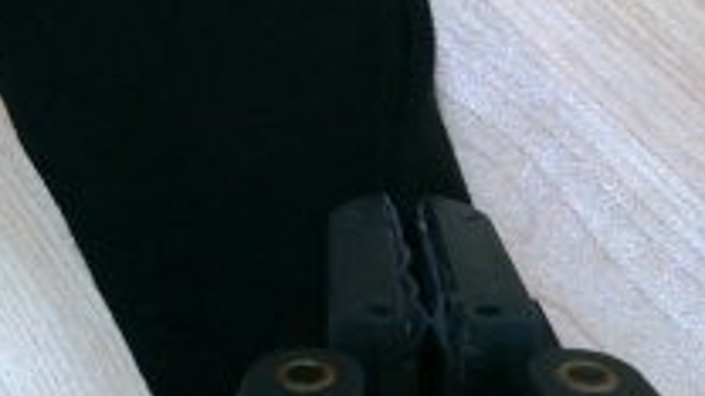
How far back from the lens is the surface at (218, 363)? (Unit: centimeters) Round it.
Looks like 13 centimeters.
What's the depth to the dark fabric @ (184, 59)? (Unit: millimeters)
146 millimeters.
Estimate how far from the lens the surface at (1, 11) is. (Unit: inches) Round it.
Depth: 6 inches.
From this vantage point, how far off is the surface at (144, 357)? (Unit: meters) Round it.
About 0.14 meters.
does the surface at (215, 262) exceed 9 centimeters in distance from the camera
Yep.
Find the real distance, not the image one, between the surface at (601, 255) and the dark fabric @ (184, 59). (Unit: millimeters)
Roughly 88 millimeters in a straight line.
